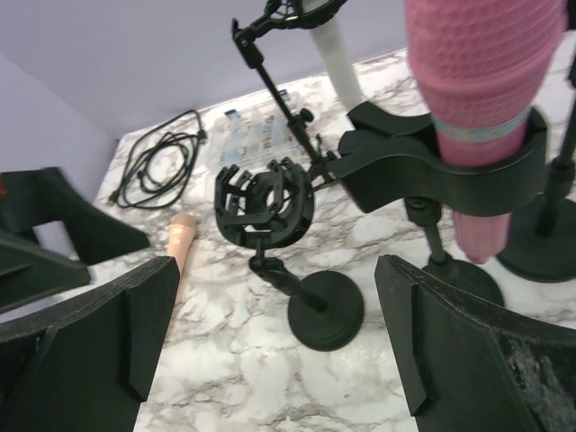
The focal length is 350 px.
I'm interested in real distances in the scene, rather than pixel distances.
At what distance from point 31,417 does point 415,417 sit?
100 millimetres

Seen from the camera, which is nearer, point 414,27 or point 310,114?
point 414,27

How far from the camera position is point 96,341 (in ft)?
0.287

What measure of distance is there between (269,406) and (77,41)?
31.89 inches

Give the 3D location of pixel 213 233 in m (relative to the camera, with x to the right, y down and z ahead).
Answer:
(-0.142, 0.029, 0.656)

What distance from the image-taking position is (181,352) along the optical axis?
22.20 inches

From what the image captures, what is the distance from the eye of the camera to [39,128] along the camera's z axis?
846mm

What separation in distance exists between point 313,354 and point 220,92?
63.0 centimetres

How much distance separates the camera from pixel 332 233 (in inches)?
21.41

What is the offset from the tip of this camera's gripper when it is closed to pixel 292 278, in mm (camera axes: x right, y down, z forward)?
(8, 47, 243)

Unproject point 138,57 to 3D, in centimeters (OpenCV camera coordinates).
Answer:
(-33.3, -35.2, 76.7)

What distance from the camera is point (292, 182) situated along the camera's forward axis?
0.331 m

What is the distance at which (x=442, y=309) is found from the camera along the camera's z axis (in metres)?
0.087

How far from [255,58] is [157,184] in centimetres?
51.3

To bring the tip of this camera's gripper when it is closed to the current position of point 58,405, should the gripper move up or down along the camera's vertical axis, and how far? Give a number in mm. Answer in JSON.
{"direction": "down", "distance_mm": 20}

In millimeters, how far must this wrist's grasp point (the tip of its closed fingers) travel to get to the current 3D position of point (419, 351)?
67

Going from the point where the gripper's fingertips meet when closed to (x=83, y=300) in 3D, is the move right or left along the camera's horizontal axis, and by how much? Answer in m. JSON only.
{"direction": "left", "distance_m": 0.050}

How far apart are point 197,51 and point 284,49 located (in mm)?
186

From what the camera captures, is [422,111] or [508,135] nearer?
[508,135]

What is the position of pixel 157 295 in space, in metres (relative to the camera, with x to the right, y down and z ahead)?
(-0.048, 0.028, 0.127)

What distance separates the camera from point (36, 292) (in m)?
0.229

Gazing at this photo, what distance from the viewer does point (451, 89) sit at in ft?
0.365

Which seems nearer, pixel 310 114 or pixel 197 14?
pixel 310 114

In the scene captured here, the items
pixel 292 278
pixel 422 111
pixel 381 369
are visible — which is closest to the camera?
pixel 292 278

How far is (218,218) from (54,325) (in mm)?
289

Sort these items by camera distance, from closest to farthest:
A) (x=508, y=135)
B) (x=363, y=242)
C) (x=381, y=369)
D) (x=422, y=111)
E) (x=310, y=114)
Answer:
1. (x=508, y=135)
2. (x=381, y=369)
3. (x=310, y=114)
4. (x=363, y=242)
5. (x=422, y=111)

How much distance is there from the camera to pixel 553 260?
0.385 metres
